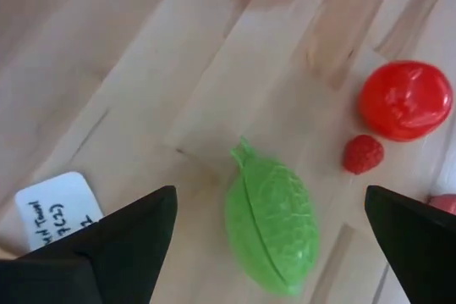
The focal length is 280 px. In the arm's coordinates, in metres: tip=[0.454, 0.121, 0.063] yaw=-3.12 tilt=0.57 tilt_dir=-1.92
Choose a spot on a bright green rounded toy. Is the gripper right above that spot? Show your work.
Bright green rounded toy: pixel (272, 231)
Where the gripper would land: (263, 197)
Gap right in the picture ≈ 0.004 m
Gap up in the picture ≈ -0.016 m
Picture right, in the arm's axes = (cos(yaw), sin(yaw)) = (cos(-3.12), sin(-3.12)) = (-1.000, -0.022)
Picture up, in the arm's axes = (-sin(yaw), cos(yaw)) = (0.022, -1.000)
Move = gap right * picture right + gap up * picture up = 0.004 * (-1.000, -0.022) + (-0.016) * (0.022, -1.000) = (-0.004, 0.016) m
Target = tip + move = (0.454, 0.121) + (-0.004, 0.016) = (0.450, 0.137) m
Distance to move = sqrt((-0.004)^2 + 0.016^2) = 0.016 m
Lined up (within 0.02 m)? 0.016 < 0.02, so yes
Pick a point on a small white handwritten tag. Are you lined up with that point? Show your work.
Small white handwritten tag: pixel (57, 206)
Where the gripper would land: (263, 197)
Gap right in the picture ≈ -0.103 m
Gap up in the picture ≈ -0.006 m
Picture right, in the arm's axes = (cos(yaw), sin(yaw)) = (cos(-3.12), sin(-3.12)) = (-1.000, -0.022)
Picture up, in the arm's axes = (-sin(yaw), cos(yaw)) = (0.022, -1.000)
Move = gap right * picture right + gap up * picture up = -0.103 * (-1.000, -0.022) + (-0.006) * (0.022, -1.000) = (0.103, 0.008) m
Target = tip + move = (0.454, 0.121) + (0.103, 0.008) = (0.557, 0.129) m
Distance to move = sqrt(0.103^2 + 0.008^2) = 0.103 m
Lined up (within 0.02 m)? 0.103 >= 0.02, so no
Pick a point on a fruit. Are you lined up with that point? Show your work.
Fruit: pixel (405, 95)
Where the gripper would land: (263, 197)
Gap right in the picture ≈ 0.091 m
Gap up in the picture ≈ 0.061 m
Picture right, in the arm's axes = (cos(yaw), sin(yaw)) = (cos(-3.12), sin(-3.12)) = (-1.000, -0.022)
Picture up, in the arm's axes = (-sin(yaw), cos(yaw)) = (0.022, -1.000)
Move = gap right * picture right + gap up * picture up = 0.091 * (-1.000, -0.022) + 0.061 * (0.022, -1.000) = (-0.090, -0.063) m
Target = tip + move = (0.454, 0.121) + (-0.090, -0.063) = (0.364, 0.058) m
Distance to move = sqrt((-0.090)^2 + (-0.063)^2) = 0.110 m
Lined up (within 0.02 m)? 0.110 >= 0.02, so no
